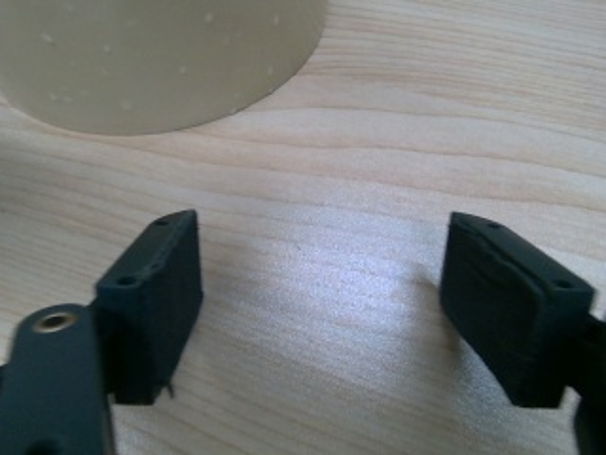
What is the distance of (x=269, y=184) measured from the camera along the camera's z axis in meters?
0.123

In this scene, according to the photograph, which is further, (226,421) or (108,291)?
(226,421)

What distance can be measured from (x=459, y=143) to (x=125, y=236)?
10.5 cm

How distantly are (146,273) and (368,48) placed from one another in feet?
0.409

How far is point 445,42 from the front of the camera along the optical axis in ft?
0.512

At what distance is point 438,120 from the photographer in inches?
5.41

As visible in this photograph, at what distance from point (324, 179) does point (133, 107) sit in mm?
60

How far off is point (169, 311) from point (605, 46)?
0.182 metres

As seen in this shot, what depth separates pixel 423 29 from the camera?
0.523 feet

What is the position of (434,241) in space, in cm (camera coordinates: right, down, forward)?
(3.6, 0.4, 11.5)

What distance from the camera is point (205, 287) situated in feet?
0.350

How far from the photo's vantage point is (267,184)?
0.123 metres

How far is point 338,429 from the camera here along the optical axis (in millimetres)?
92

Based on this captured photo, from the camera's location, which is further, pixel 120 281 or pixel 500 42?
pixel 500 42

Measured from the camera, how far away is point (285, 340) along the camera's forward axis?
3.97 inches

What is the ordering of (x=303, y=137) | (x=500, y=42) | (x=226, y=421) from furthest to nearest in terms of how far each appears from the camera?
(x=500, y=42) > (x=303, y=137) > (x=226, y=421)

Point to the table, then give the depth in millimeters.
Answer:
[455,114], 139 millimeters

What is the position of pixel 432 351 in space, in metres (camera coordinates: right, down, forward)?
(0.031, 0.030, 0.101)
